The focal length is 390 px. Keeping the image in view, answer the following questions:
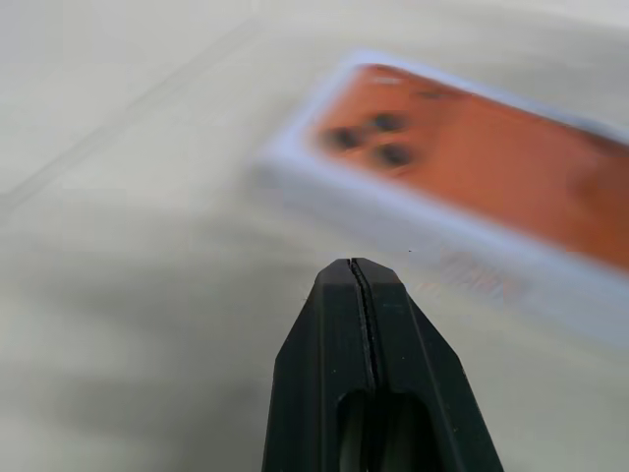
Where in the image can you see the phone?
[491, 167]

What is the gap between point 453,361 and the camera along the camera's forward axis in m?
0.064

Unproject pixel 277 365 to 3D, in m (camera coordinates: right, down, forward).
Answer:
(-0.006, 0.022, 0.065)

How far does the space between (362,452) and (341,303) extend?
2.4 cm

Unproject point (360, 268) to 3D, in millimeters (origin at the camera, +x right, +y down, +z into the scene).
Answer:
(10, 7, 83)

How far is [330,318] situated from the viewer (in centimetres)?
6.7

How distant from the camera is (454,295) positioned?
0.472ft

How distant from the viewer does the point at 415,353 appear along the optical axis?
0.062 meters

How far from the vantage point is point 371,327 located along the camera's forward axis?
0.217 feet

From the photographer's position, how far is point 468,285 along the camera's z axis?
0.146 meters

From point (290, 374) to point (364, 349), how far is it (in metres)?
0.012

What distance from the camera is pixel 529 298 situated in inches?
5.69

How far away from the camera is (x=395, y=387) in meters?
0.056
